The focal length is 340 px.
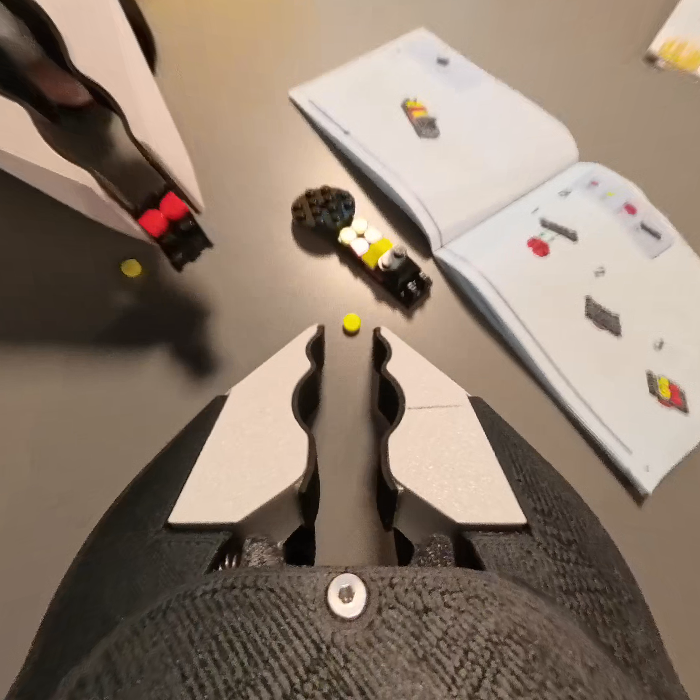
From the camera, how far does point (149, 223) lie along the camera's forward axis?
11.9 centimetres

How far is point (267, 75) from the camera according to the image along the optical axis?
8.18 inches

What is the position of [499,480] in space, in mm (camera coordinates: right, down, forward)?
(31, 28, 71)

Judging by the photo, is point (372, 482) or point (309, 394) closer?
point (309, 394)

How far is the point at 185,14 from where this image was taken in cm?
22.3

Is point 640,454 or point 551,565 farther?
point 640,454

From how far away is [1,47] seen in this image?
0.13 meters

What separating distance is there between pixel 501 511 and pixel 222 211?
0.587 feet

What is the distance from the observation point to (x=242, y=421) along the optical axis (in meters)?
0.09

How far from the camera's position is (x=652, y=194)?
187 millimetres

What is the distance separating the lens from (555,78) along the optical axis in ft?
0.70

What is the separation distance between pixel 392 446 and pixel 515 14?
0.30 meters

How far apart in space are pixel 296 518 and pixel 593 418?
13.5 cm

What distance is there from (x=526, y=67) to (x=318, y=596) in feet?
0.96

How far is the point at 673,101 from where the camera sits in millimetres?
209

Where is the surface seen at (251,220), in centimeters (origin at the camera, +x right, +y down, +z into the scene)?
(-5.0, -6.6, 17.5)

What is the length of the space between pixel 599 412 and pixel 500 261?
0.08 meters

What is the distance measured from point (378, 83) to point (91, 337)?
20.7 centimetres

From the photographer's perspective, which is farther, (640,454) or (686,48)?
(686,48)

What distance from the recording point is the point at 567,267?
0.526 feet

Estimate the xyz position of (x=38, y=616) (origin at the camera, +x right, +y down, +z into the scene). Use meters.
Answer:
(-0.112, 0.096, 0.118)

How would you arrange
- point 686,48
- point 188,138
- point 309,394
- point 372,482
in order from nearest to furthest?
point 309,394 < point 372,482 < point 188,138 < point 686,48

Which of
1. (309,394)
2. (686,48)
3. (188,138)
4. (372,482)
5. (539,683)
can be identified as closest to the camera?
(539,683)
